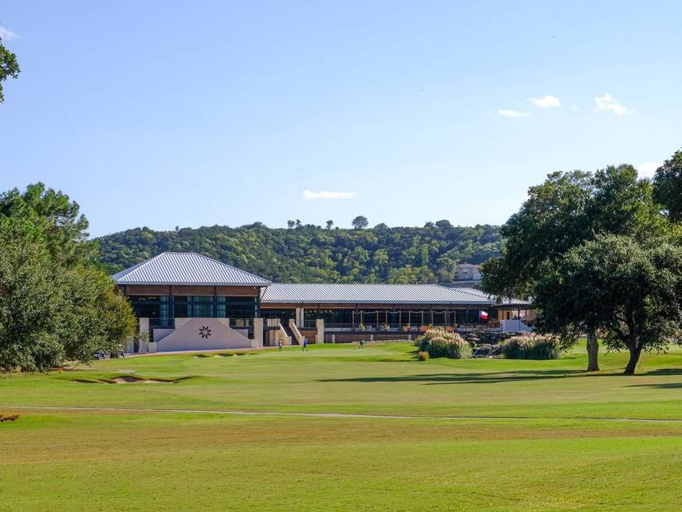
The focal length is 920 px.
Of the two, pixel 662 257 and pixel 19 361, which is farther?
pixel 662 257

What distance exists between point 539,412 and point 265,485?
15507mm

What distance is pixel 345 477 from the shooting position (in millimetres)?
16442

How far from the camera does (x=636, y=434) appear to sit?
70.3 feet

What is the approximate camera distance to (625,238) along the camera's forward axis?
54.5 meters

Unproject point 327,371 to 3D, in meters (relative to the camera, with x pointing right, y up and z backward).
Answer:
(-0.90, -7.75, -61.83)

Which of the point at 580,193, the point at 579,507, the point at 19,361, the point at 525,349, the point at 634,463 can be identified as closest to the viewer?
the point at 579,507

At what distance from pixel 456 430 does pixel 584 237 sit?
3679cm

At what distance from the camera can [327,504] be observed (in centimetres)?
1419

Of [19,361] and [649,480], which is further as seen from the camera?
[19,361]

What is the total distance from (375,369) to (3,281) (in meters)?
34.2

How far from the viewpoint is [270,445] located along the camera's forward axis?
21838 millimetres

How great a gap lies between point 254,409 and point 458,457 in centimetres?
1702

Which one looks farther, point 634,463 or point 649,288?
point 649,288

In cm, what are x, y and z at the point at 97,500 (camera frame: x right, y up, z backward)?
(-407, -408, -1524)

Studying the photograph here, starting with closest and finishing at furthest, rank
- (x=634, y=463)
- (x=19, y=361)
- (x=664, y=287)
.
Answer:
(x=634, y=463) → (x=19, y=361) → (x=664, y=287)

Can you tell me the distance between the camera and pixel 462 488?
48.6 feet

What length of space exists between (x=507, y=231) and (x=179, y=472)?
46.0 metres

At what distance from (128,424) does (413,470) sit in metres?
14.5

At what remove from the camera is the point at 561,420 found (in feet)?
85.7

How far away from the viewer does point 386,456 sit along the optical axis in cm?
1881

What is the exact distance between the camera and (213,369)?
6438cm

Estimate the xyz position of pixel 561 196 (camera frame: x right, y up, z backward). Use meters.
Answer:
(14.71, 3.96, -61.75)
